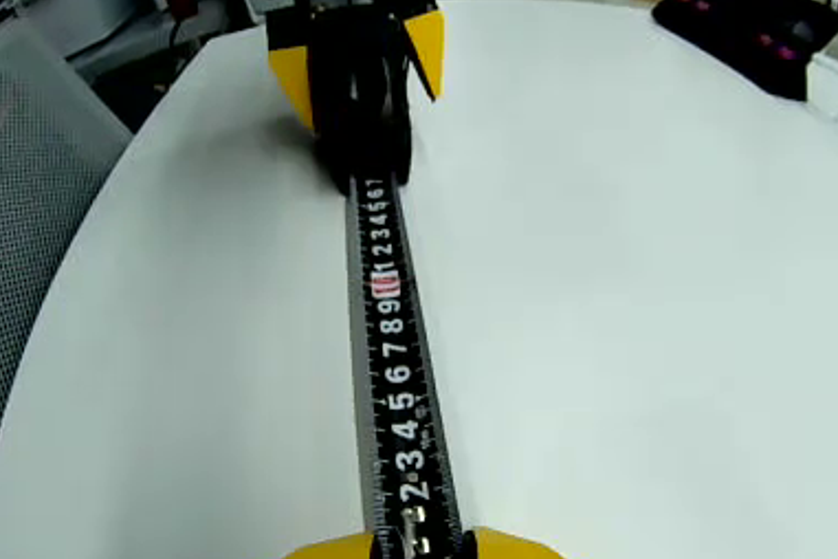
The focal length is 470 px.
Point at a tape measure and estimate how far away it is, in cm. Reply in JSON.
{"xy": [414, 522], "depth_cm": 11.9}
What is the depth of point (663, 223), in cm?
20.0
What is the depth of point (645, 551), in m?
0.12
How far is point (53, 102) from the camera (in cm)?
25.9
